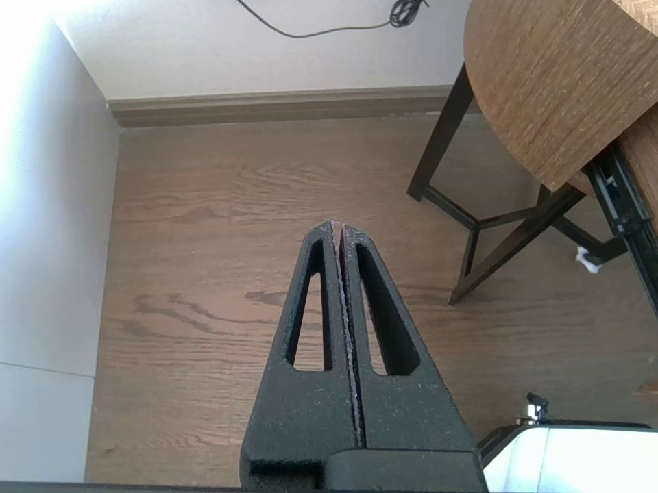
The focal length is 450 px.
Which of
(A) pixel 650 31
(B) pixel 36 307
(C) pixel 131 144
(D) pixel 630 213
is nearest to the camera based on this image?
(A) pixel 650 31

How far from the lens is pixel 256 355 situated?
768mm

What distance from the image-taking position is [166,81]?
31.91 inches

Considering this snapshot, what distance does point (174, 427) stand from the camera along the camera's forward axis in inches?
28.44

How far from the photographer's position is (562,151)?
36.3cm

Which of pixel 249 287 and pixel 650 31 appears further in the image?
pixel 249 287

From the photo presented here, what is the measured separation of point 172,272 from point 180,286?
3.2cm

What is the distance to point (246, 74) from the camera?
0.817 m

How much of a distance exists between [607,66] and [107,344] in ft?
2.584

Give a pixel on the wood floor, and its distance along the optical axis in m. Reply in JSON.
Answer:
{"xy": [191, 274], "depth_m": 0.810}

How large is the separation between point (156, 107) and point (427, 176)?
536mm

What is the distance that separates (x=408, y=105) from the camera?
925mm

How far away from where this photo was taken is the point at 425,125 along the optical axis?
3.077 ft

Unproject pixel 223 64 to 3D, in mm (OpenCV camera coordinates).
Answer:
(-188, -322, 783)

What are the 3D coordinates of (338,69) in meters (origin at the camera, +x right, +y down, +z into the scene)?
(0.016, -0.326, 0.827)

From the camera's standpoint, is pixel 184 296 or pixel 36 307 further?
pixel 184 296

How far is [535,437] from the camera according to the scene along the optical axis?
50.4 centimetres

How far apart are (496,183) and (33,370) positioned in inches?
33.32
